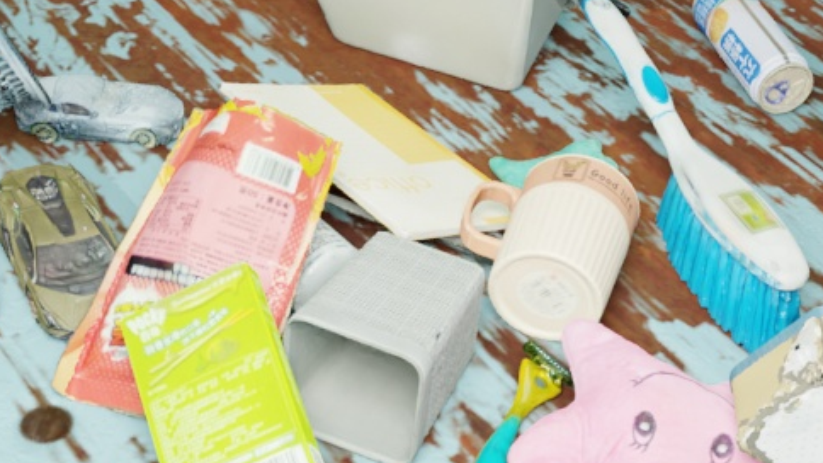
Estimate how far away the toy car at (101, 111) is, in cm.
114.7
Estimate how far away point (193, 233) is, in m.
0.932
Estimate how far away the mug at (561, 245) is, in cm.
105.4
